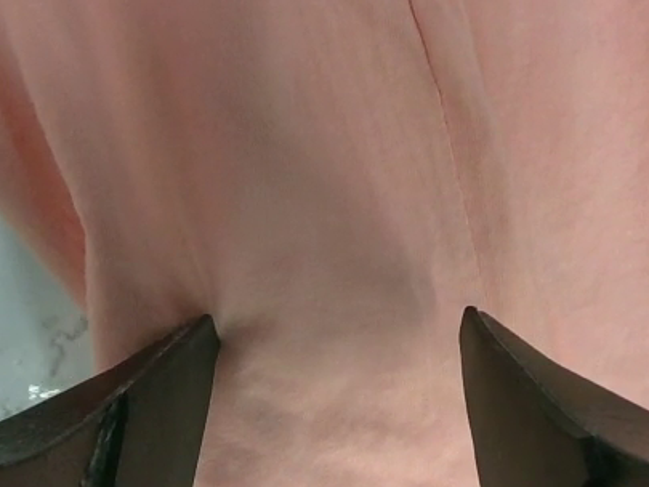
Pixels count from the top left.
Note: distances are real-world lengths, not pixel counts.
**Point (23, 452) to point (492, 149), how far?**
12.6 centimetres

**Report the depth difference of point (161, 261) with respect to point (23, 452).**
6.6 centimetres

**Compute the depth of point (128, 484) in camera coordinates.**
9.5 centimetres

